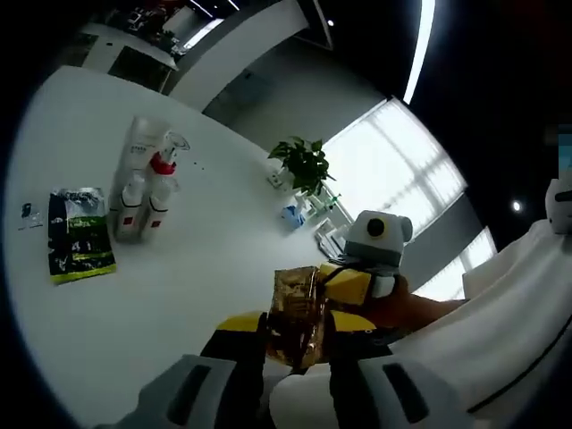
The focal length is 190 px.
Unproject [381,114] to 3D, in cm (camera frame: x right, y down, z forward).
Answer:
(121.3, -156.0, 210.4)

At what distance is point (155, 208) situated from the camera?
0.684ft

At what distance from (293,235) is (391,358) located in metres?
0.75

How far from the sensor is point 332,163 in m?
2.37

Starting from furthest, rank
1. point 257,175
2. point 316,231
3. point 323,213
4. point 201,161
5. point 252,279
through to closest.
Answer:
point 323,213, point 316,231, point 257,175, point 201,161, point 252,279

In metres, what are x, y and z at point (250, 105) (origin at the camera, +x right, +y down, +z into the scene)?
(-0.718, -1.993, 2.582)

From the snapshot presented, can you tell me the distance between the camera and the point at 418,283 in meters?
2.09

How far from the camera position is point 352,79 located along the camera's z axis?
2.12 metres

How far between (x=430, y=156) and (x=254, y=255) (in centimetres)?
264.8

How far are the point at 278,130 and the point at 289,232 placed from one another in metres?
2.25

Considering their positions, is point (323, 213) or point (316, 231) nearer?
point (316, 231)

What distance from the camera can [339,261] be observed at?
0.682 ft

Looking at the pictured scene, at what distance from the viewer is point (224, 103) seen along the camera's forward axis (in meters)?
2.70

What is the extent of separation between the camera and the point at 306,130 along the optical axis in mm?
2395

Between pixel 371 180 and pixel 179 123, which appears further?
pixel 371 180

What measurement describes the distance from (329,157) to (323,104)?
2.785 ft

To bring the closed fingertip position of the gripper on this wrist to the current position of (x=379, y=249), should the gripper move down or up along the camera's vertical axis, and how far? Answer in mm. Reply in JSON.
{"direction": "up", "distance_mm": 22}

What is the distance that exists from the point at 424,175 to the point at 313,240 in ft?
6.79

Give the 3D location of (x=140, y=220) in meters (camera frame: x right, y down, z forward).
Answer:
(-0.224, -0.009, 0.208)

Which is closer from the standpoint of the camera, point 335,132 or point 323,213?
point 323,213

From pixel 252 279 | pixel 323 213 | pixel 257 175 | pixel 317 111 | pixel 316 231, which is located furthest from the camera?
pixel 317 111

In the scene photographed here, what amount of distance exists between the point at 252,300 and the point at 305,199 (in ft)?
3.85

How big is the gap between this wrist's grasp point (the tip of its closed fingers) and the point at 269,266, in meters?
0.39

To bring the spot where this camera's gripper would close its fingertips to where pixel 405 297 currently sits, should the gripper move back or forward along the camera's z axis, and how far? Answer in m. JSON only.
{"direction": "forward", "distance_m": 0.106}

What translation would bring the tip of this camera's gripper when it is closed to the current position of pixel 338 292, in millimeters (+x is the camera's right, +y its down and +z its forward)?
(34, -3, 3)

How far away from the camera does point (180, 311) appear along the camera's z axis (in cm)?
22.4

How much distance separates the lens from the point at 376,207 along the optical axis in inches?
88.16
